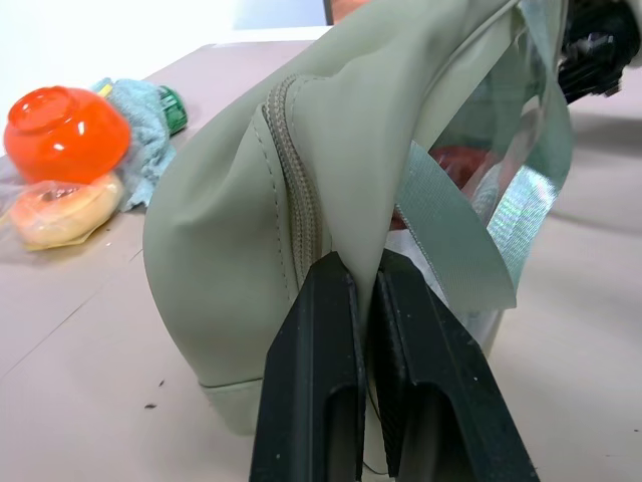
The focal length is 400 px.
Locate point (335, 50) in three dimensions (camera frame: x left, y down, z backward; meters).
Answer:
(-0.004, -0.054, -0.111)

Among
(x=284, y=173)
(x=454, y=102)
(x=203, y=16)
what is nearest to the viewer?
(x=284, y=173)

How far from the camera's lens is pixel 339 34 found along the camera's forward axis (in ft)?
0.378

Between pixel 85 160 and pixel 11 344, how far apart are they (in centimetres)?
15.7

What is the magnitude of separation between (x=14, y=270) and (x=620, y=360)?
426 millimetres

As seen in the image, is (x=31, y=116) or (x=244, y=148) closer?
(x=244, y=148)

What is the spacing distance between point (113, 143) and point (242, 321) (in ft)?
1.044

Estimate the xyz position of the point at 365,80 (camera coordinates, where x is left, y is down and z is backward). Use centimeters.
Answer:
(-1.0, -3.6, -8.9)

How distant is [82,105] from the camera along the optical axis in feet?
1.127

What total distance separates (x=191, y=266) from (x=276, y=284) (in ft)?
0.073

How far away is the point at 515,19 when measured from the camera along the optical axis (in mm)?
130

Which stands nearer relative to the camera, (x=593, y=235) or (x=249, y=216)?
(x=249, y=216)

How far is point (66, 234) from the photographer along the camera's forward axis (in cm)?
32.0

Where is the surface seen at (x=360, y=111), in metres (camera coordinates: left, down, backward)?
(-0.009, -0.028, -0.086)

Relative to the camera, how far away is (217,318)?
10.6 centimetres

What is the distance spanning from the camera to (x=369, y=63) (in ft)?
0.307

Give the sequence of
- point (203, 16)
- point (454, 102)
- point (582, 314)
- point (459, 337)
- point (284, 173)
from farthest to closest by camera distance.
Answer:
point (203, 16) > point (582, 314) > point (454, 102) > point (284, 173) > point (459, 337)

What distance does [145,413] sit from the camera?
0.690 feet

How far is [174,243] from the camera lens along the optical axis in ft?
0.326

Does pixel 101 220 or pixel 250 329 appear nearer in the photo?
pixel 250 329

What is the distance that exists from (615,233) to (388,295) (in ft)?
0.813

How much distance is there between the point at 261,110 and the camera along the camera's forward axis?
0.309 ft

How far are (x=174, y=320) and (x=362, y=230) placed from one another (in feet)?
0.195
